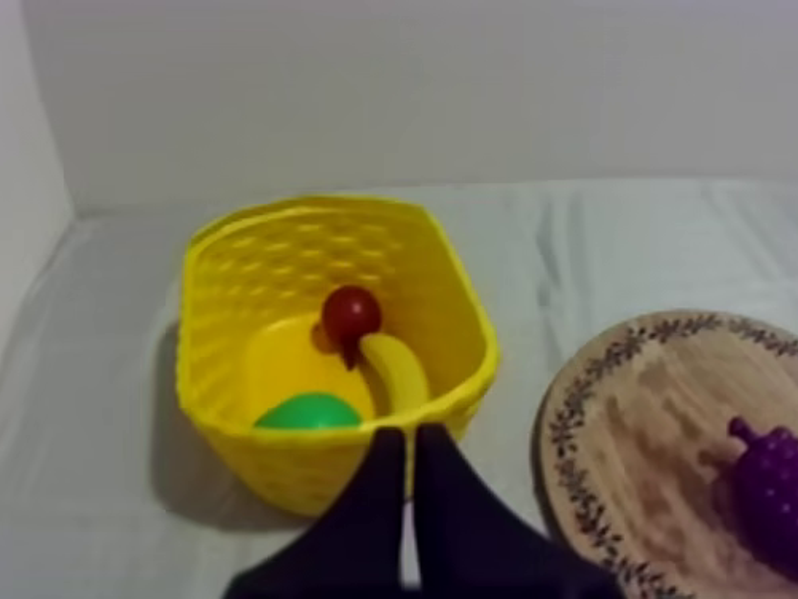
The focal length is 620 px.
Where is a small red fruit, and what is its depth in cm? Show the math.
Location: (351, 311)
Endpoints: (335, 347), (366, 288)
Apparent span = sqrt((366 - 335)**2 + (347 - 288)**2) = 67 px
Actual span ~ 5.6 cm
Depth = focal length * actual span / apparent span = 620 * 5.6 / 67 = 51.8 cm
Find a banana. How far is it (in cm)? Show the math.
Location: (395, 375)
Endpoints: (380, 378), (418, 361)
Apparent span = sqrt((418 - 380)**2 + (378 - 361)**2) = 42 px
Actual span ~ 3.2 cm
Depth = focal length * actual span / apparent span = 620 * 3.2 / 42 = 47.2 cm
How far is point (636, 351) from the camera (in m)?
0.506
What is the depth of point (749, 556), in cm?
34.3
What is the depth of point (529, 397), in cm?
47.8
